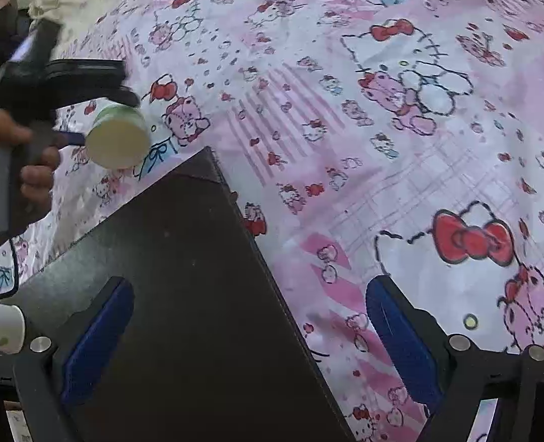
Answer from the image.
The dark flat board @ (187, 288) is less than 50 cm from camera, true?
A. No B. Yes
B

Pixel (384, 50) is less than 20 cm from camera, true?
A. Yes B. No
B

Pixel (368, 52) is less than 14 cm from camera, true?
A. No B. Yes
A

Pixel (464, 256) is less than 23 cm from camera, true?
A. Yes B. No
A

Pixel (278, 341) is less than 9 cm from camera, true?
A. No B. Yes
A

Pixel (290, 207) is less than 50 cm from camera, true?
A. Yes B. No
A

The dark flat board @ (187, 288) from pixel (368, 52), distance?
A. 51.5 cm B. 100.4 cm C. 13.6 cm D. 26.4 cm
D

